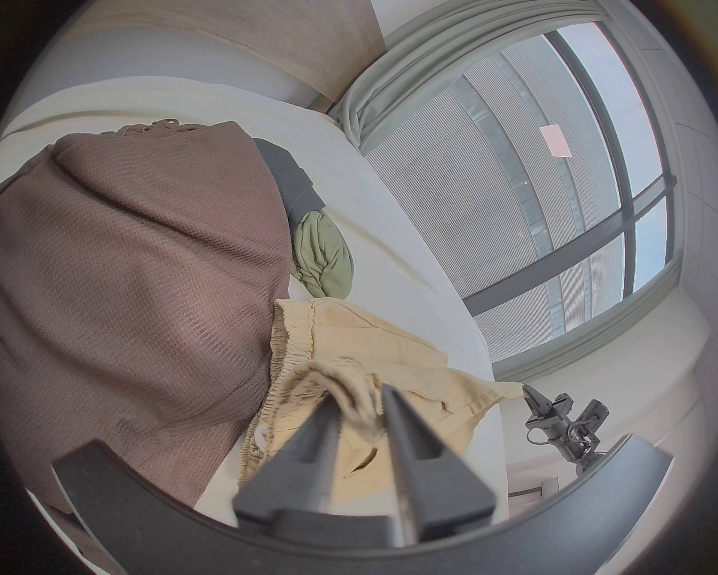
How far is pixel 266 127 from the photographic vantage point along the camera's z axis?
308 mm

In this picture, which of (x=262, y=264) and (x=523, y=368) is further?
(x=523, y=368)

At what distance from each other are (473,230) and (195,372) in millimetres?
1416

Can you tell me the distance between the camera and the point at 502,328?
138.6cm

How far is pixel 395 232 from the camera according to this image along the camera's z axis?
59.5 cm

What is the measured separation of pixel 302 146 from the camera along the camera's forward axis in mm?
399

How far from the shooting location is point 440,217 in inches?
44.98

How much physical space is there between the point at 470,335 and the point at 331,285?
38.06 inches

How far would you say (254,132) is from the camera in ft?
0.878

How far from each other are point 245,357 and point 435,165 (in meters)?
1.251

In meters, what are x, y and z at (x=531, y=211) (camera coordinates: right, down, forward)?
(1.126, -0.502, 0.954)

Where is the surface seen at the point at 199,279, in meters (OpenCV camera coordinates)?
(-0.100, -0.006, 0.101)

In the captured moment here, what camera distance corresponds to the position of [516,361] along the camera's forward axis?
4.515ft

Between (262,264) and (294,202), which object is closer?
(262,264)

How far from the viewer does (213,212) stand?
0.375 ft

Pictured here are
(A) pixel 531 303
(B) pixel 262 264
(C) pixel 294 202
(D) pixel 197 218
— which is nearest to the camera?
(D) pixel 197 218

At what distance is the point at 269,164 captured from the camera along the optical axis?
0.190m

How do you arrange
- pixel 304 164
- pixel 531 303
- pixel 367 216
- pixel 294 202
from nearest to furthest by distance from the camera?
pixel 294 202 < pixel 304 164 < pixel 367 216 < pixel 531 303

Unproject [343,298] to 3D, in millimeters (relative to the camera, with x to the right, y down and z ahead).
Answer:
(-21, 14, 256)

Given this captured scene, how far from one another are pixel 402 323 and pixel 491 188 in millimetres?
1141

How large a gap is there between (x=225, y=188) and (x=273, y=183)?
2.53 inches

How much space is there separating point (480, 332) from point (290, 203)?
160.9 cm

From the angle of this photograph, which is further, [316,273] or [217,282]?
[316,273]
